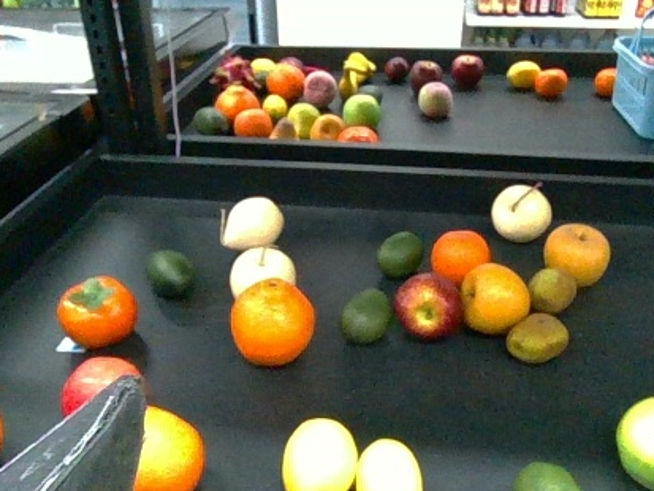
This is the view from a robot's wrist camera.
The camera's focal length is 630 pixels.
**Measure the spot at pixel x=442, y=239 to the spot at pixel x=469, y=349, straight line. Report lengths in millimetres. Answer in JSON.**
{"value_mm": 168}

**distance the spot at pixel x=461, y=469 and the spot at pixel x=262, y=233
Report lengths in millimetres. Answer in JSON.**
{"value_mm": 471}

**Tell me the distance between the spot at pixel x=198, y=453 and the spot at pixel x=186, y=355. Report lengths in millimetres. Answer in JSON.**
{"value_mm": 204}

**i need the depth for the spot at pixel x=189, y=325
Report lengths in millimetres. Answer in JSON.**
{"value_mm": 795}

